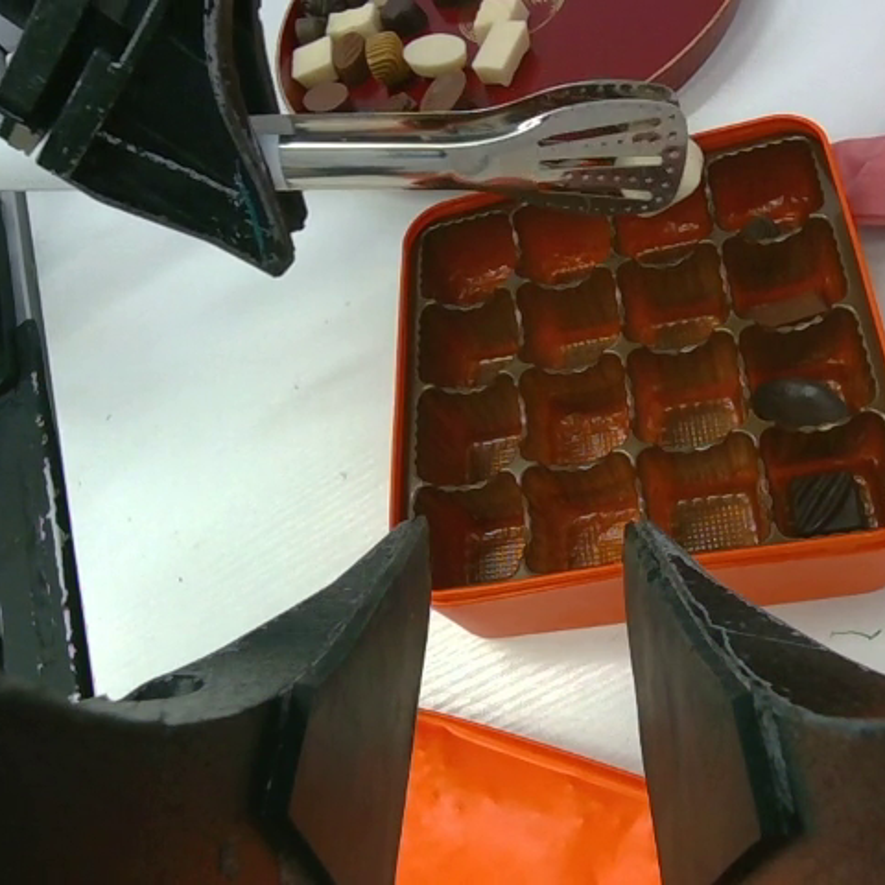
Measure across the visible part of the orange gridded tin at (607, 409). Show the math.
Actual size ≈ 18.4 cm
Endpoints: (393, 468), (884, 335)
Apparent size = √((884 - 393)² + (468 - 335)²) = 509 px
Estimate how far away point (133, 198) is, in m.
0.270
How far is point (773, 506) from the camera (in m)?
0.287
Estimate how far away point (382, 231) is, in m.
0.446
